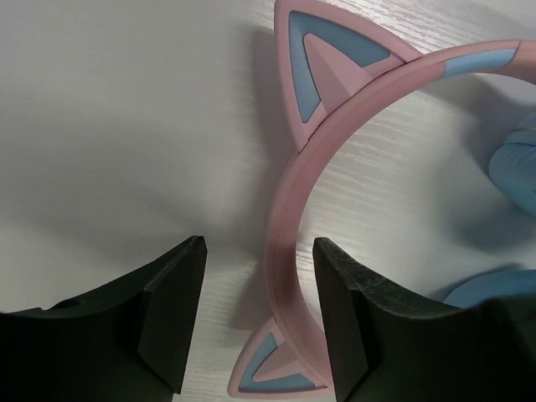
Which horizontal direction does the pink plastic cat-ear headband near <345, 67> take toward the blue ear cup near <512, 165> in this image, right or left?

right

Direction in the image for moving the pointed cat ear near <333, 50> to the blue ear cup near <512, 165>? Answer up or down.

down

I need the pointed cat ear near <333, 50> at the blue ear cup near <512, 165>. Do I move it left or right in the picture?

right

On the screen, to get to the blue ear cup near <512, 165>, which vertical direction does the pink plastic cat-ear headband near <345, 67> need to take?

down

